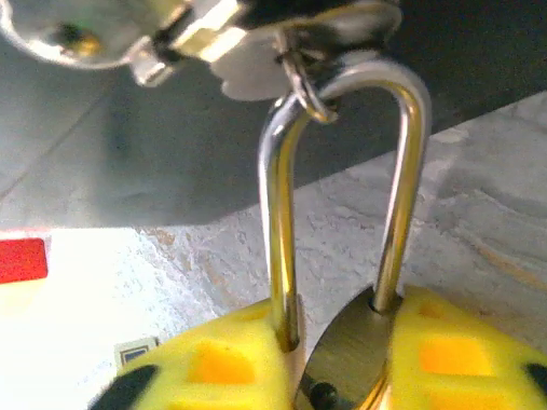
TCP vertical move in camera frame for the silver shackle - up
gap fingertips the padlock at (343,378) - 0.7in
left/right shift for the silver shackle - right by 0.1in
